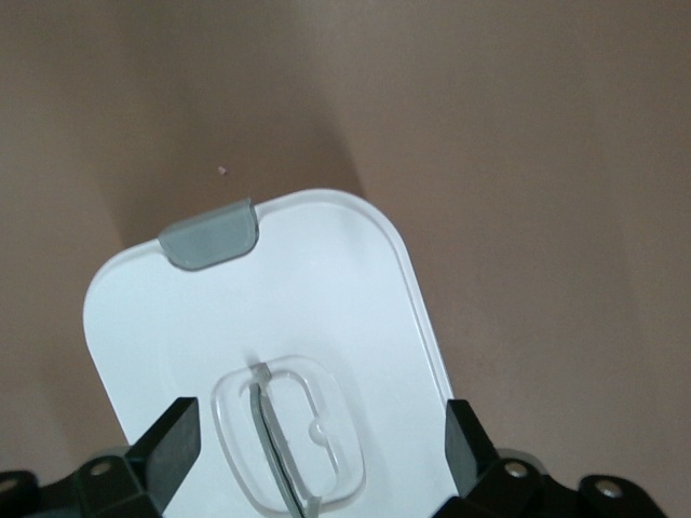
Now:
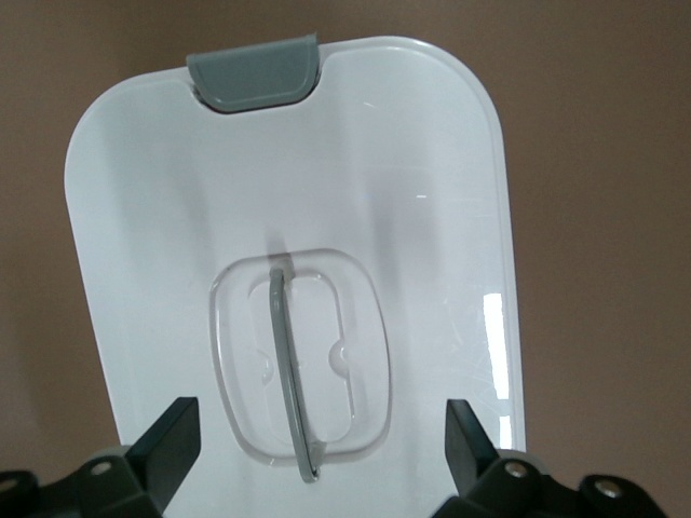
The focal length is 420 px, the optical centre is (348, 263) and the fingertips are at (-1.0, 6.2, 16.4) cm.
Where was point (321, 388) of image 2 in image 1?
[308, 456]
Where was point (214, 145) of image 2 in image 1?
[191, 294]
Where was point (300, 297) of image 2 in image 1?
[278, 392]
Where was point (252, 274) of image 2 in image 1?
[239, 382]
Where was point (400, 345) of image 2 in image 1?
[361, 416]
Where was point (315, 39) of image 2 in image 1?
[250, 202]
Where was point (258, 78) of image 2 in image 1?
[213, 242]
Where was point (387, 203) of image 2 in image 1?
[329, 316]
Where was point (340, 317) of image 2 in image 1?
[312, 402]
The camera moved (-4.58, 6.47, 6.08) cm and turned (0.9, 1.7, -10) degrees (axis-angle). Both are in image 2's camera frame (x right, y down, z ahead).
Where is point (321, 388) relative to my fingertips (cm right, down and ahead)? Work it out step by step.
Same point in image 1: (308, 456)
Lens distortion: small
With the camera's turn undone = (308, 456) rotated by (-0.9, -1.7, 10) degrees = (261, 454)
Disparity in y = 454 - 388 = 66 px
Pixels from centre = 454 - 263 = 191 px
Depth = (focal length * move down - pixels from centre * move ahead) / disparity = (420 * 6.47 - 191 * 6.08) / 66 = (2717.4 - 1161.28) / 66 = 1556.12 / 66 = 23.6 cm
Right of the camera = (x - centre x) * depth / focal length = (321 - 348) * 23.6 / 420 = -1.5 cm
Down from the camera = (y - centre y) * depth / focal length = (388 - 263) * 23.6 / 420 = 7.0 cm
Offset = (right, down, depth) - fingertips = (-1.5, 7.0, 23.6) - (-1.0, 6.2, 16.4) = (-0.5, 0.8, 7.2) cm
Would closing now pinch that exact spot? no
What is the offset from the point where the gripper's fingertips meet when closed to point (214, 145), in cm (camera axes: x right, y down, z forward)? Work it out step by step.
Same point in image 1: (191, 294)
Lens distortion: small
With the camera's turn undone = (191, 294) rotated by (-0.9, -1.7, 10) degrees = (173, 272)
Disparity in y = 272 - 145 = 127 px
Pixels from centre = 272 - 263 = 9 px
Depth = (focal length * move down - pixels from centre * move ahead) / disparity = (420 * 6.47 - 9 * 6.08) / 127 = (2717.4 - 54.72) / 127 = 2662.68 / 127 = 21.0 cm
Right of the camera = (x - centre x) * depth / focal length = (214 - 348) * 21.0 / 420 = -6.7 cm
Down from the camera = (y - centre y) * depth / focal length = (145 - 263) * 21.0 / 420 = -5.9 cm
Offset = (right, down, depth) - fingertips = (-6.7, -5.9, 21.0) - (-1.0, 6.2, 16.4) = (-5.7, -12.1, 4.6) cm
Would closing now pinch that exact spot? no
